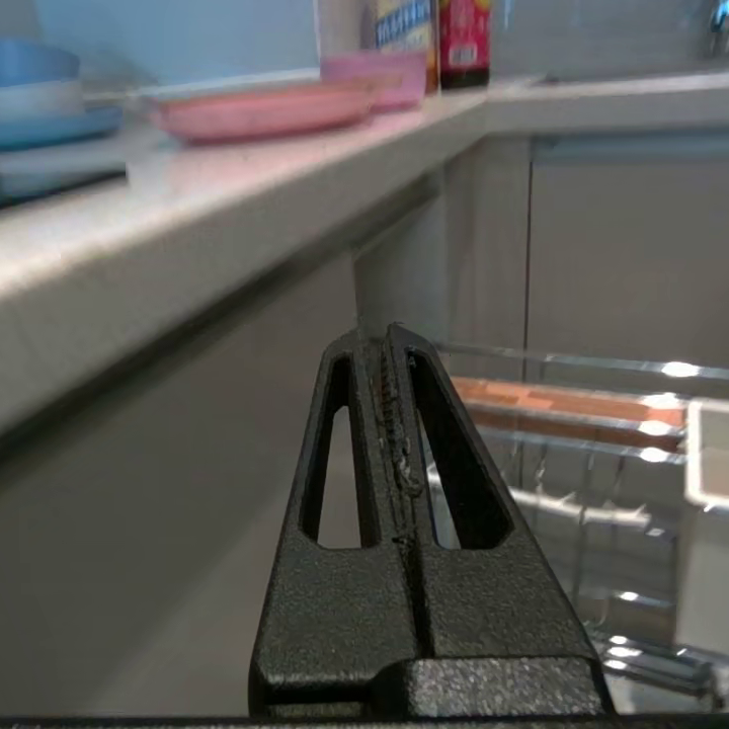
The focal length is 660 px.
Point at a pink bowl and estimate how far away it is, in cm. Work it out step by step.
Position in the image: (308, 107)
Edges: (157, 126), (374, 99)
Size in pixels = sqrt((374 - 157)^2 + (126 - 99)^2) = 219 px
Physical size: about 17.5 cm
Depth = focal length * physical size / size in pixels = 660 * 17.5 / 219 = 52.7 cm
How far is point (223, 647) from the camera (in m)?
0.402
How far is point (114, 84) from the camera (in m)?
0.879
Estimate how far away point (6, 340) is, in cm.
22.1
